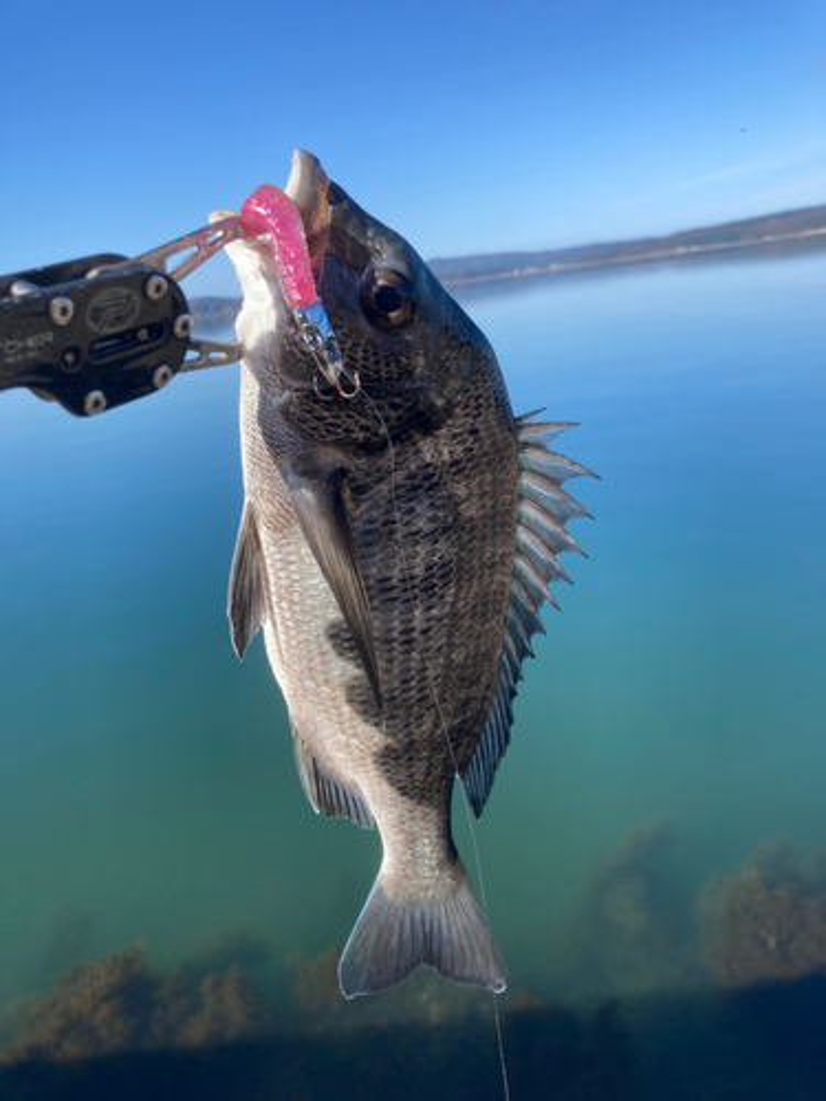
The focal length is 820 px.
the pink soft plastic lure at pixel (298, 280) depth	235 millimetres
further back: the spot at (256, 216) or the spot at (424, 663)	The spot at (424, 663)
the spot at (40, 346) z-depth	193 millimetres
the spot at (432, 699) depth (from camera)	331 millimetres
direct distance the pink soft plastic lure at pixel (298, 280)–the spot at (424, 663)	155 millimetres
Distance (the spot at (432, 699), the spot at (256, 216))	191 millimetres
